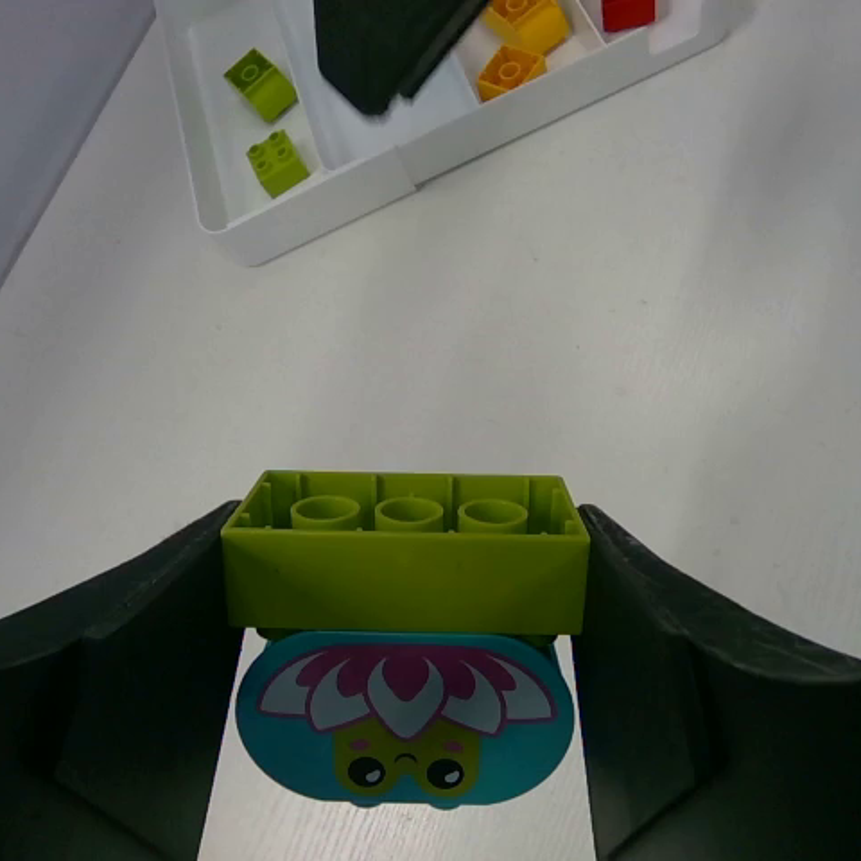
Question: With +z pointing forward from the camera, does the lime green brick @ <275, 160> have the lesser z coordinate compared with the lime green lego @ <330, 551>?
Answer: no

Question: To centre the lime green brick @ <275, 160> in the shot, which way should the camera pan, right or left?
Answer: left

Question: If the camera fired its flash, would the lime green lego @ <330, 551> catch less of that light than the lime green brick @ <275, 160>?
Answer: no

